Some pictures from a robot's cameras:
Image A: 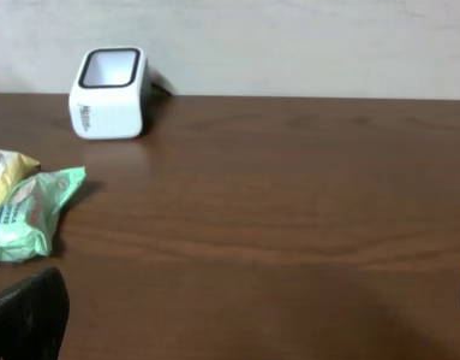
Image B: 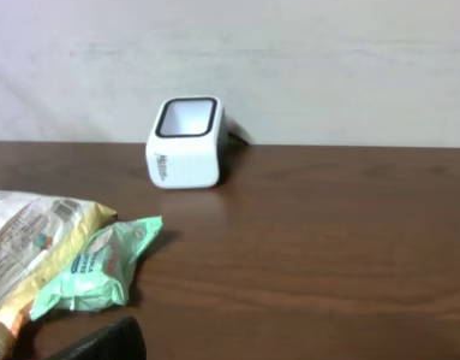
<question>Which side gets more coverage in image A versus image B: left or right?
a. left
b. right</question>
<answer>b</answer>
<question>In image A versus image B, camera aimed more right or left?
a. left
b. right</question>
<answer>b</answer>
